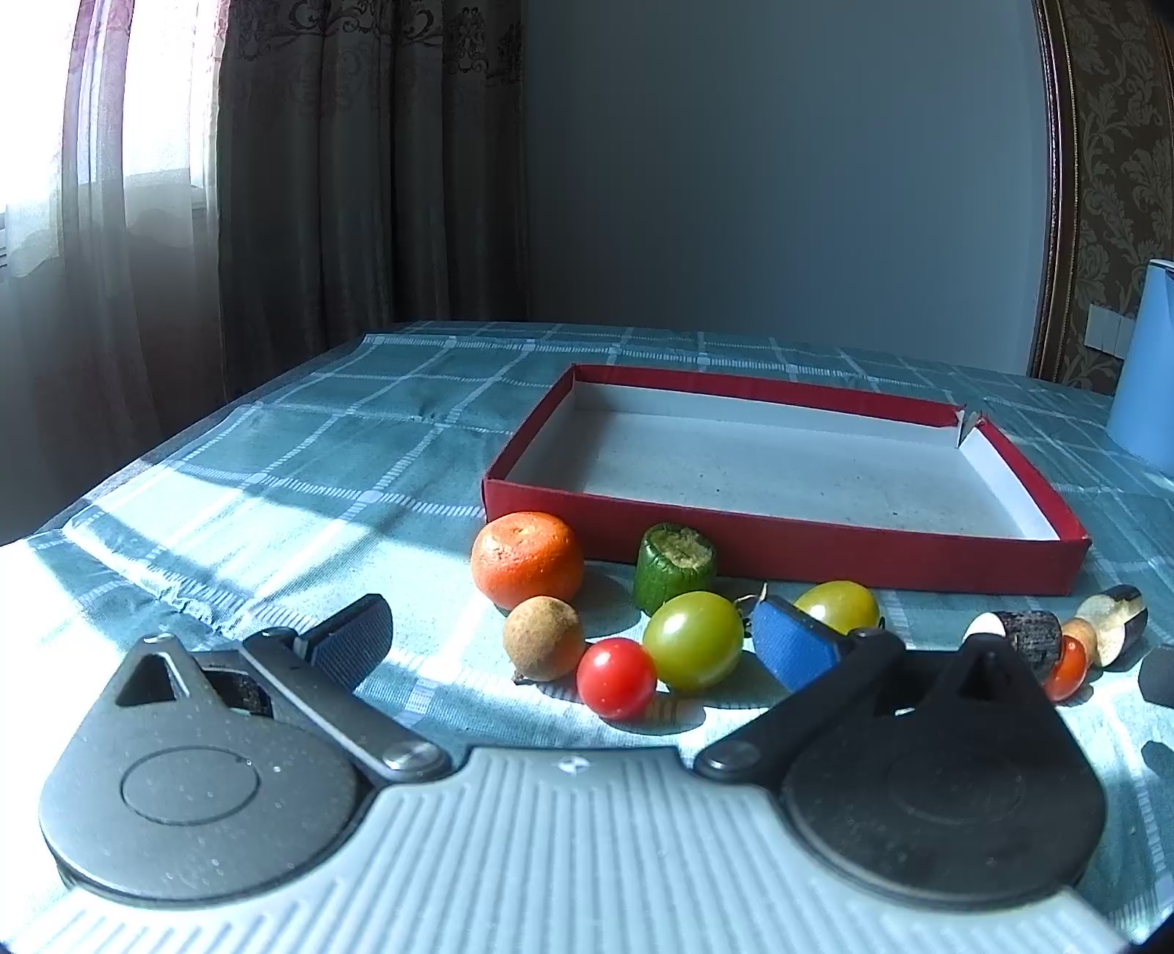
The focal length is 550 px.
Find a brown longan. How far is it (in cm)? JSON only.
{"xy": [544, 635], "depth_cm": 17.3}
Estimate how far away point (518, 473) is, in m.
0.28
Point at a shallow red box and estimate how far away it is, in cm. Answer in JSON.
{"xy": [793, 547], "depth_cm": 21.7}
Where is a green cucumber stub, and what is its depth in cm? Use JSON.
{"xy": [674, 565], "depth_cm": 20.3}
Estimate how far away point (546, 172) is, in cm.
122.8
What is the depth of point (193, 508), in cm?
27.3
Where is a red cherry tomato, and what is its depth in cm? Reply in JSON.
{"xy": [615, 676], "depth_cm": 15.7}
